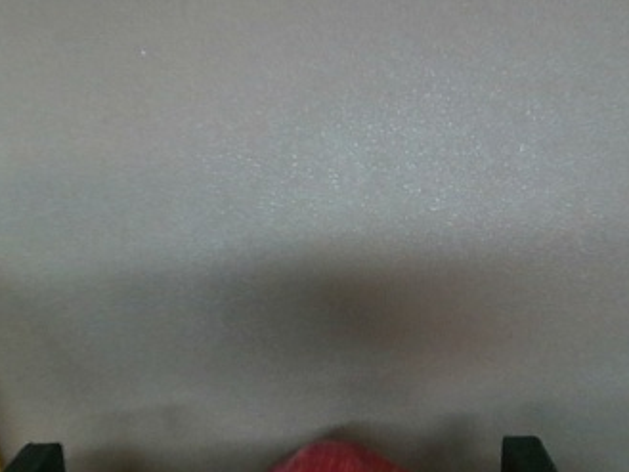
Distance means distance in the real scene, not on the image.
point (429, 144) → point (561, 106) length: 3.5 cm.
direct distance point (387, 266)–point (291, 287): 2.5 cm.
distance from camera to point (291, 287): 19.3 cm.
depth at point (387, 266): 19.0 cm.
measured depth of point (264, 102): 19.3 cm.
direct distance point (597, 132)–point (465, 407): 7.7 cm.
